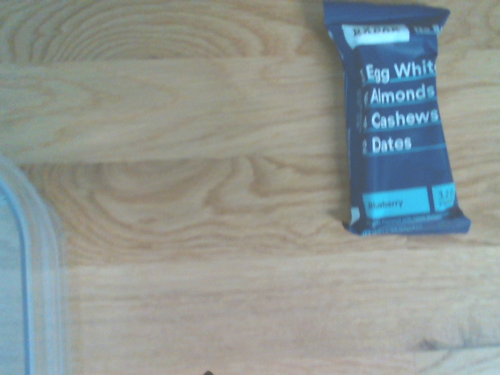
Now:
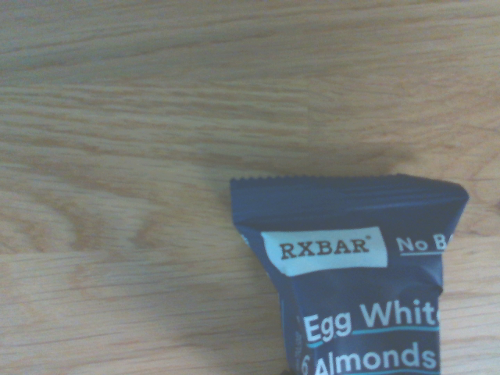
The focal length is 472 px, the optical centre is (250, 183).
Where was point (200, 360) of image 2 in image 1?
[337, 122]
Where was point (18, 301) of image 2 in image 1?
[230, 86]
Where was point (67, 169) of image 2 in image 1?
[259, 8]
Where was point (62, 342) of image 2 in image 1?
[256, 110]
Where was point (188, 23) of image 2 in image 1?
out of view
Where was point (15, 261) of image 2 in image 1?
[229, 62]
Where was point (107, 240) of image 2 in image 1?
[282, 50]
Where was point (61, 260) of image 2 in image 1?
[255, 62]
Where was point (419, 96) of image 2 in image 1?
out of view
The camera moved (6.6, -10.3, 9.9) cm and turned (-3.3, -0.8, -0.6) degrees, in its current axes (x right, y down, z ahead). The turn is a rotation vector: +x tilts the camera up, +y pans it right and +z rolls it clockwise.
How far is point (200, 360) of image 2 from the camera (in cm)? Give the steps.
Match in image 1: (337, 122)
Lens distortion: small
Corrected for the turn = (337, 122) rotated by (3.3, 0.8, 0.6) degrees = (345, 95)
Shift in y = 95 − 360 = -265 px
Pixels from centre = 95 − 183 = -88 px
Depth = (focal length × move down − pixels from centre × move ahead) / shift = (472 × (-10.3) − (-88) × 9.9) / (-265) = (-4861.6 − (-871.2)) / (-265) = -3990.4 / (-265) = 15.1 cm
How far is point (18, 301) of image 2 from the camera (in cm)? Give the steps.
Match in image 1: (230, 86)
Lens distortion: small
Corrected for the turn = (230, 86) rotated by (3.3, 0.8, 0.6) degrees = (238, 57)
Shift in y = 57 − 301 = -244 px
Pixels from centre = 57 − 183 = -126 px
Depth = (focal length × move down − pixels from centre × move ahead) / shift = (472 × (-10.3) − (-126) × 9.9) / (-244) = (-4861.6 − (-1247.4)) / (-244) = -3614.2 / (-244) = 14.8 cm
